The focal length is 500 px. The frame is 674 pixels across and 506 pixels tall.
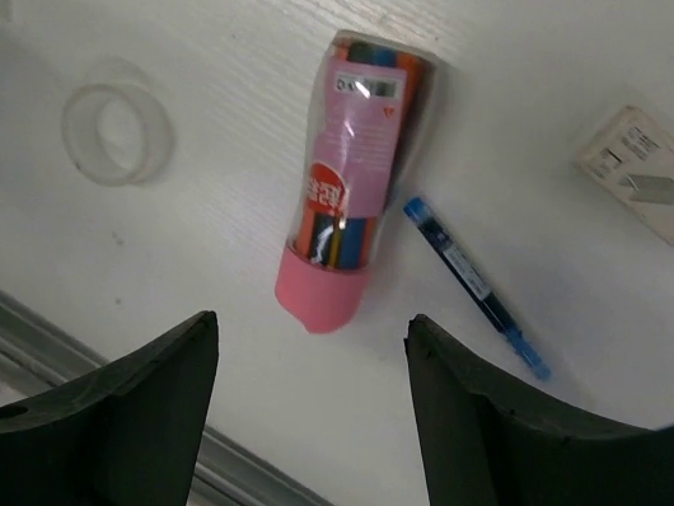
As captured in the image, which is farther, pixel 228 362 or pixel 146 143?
pixel 228 362

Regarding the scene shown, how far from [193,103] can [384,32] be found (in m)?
0.10

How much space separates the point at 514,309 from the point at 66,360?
0.925ft

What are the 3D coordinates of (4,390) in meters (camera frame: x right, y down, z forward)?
(-0.234, 0.097, 0.343)

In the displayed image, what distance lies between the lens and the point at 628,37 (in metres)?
0.20

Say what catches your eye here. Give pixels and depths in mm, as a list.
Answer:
- eraser block [654,188]: 213 mm
- pink tube [351,176]: 199 mm

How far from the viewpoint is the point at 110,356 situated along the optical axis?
0.32m

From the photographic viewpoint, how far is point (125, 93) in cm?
25.4

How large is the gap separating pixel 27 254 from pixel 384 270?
0.22 meters

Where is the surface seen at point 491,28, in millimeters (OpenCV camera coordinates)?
(64, -93, 209)

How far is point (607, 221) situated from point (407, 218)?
8.9 centimetres

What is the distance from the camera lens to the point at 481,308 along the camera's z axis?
243 millimetres

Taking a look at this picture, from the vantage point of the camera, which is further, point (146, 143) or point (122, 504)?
point (146, 143)

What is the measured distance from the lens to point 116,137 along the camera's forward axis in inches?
10.39

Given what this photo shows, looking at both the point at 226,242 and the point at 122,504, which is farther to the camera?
the point at 226,242

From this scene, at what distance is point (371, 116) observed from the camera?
189 millimetres

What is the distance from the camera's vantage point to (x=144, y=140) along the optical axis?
260 millimetres

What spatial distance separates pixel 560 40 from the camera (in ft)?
0.67
